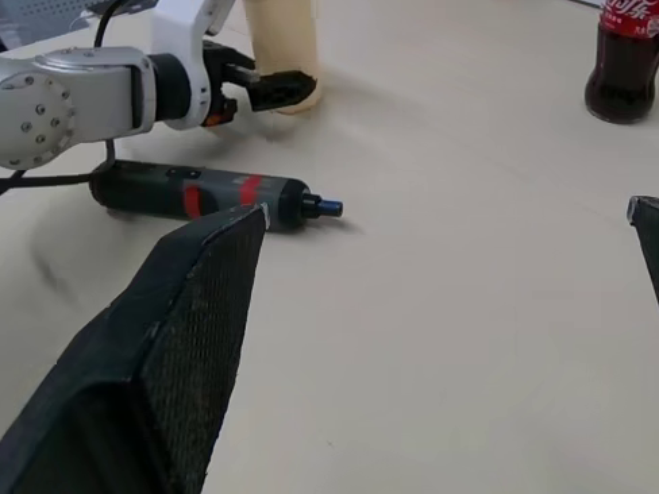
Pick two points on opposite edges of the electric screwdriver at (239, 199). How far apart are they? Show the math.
Actual size ~ 16.0 cm
Edge pixels: (90, 183), (341, 211)
Apparent size = sqrt((341 - 90)**2 + (211 - 183)**2) = 253 px
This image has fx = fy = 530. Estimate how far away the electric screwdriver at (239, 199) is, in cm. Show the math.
Distance from the camera = focal length * actual size / apparent size = 530 * 16.0 / 253 = 33.5 cm
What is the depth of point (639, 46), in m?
0.385
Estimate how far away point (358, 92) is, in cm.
47.1
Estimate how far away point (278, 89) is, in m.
0.404
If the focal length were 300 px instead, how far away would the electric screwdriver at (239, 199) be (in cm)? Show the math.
Distance from the camera = focal length * actual size / apparent size = 300 * 16.0 / 253 = 19.0 cm
